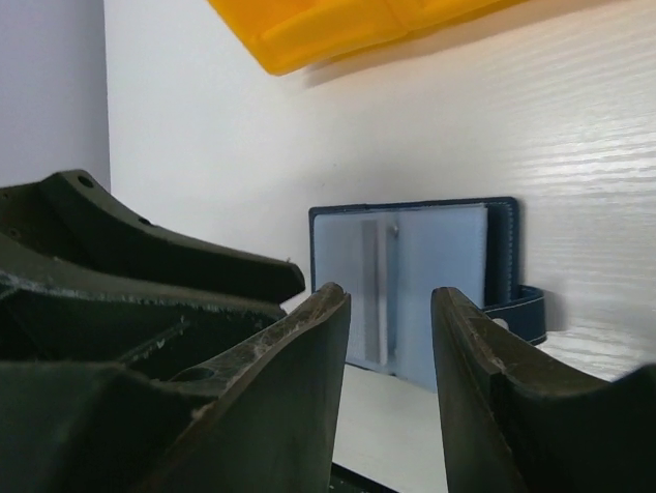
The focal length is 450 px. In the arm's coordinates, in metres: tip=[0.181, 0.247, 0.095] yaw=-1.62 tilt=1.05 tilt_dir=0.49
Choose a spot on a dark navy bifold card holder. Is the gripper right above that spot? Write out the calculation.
Dark navy bifold card holder: pixel (397, 250)
Where the gripper would land: (511, 276)
Gap right in the picture ≈ -0.071 m
Gap up in the picture ≈ 0.010 m
Picture right, in the arm's axes = (cos(yaw), sin(yaw)) = (cos(-1.62), sin(-1.62)) = (-0.049, -0.999)
Picture up, in the arm's axes = (-sin(yaw), cos(yaw)) = (0.999, -0.049)
Move = gap right × picture right + gap up × picture up = -0.071 × (-0.049, -0.999) + 0.010 × (0.999, -0.049) = (0.013, 0.070) m
Goal = tip + move = (0.181, 0.247) + (0.013, 0.070) = (0.194, 0.317) m
Distance to move = √(0.013² + 0.070²) = 0.071 m
Lined up (within 0.02 m)? 0.071 ≥ 0.02, so no
